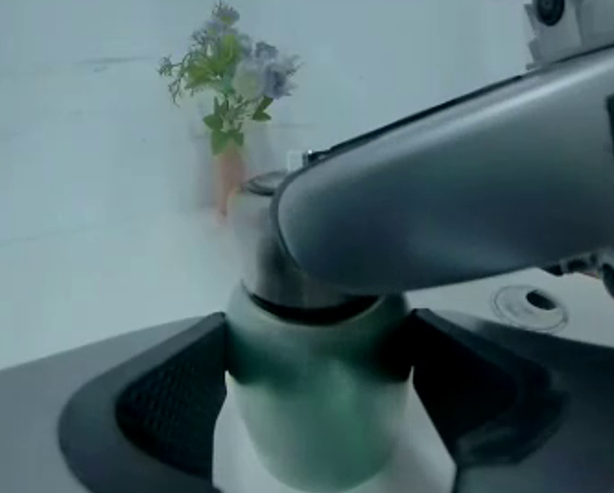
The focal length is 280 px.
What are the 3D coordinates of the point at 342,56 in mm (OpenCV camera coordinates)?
(86, -452, 562)

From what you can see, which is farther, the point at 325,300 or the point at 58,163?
the point at 58,163

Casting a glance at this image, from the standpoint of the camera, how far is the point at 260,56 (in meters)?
0.35

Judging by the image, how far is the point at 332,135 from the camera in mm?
624

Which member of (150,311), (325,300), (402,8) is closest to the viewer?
(325,300)

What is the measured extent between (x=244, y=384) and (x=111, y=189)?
1.602 ft

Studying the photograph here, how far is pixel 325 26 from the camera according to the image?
0.52 metres

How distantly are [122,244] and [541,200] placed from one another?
46.4 cm

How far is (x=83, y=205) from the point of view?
0.41 m

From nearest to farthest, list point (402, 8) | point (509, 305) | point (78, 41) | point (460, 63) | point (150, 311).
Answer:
point (509, 305), point (150, 311), point (78, 41), point (402, 8), point (460, 63)

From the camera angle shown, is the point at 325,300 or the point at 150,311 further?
the point at 150,311

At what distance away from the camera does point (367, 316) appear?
0.07 meters

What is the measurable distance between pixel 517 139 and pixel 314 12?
685 millimetres

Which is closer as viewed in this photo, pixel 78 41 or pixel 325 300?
pixel 325 300

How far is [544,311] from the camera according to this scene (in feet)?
0.67

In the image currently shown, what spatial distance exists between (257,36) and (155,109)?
0.25 metres

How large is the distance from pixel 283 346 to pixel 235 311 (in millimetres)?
19

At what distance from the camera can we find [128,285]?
29.4cm

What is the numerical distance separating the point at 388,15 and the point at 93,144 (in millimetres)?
790

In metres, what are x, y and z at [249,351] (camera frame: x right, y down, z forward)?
(-0.017, 0.032, 0.083)

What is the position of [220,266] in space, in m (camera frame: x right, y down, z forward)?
(-0.103, 0.026, 0.332)

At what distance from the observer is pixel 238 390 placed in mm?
96

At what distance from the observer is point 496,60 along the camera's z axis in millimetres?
934
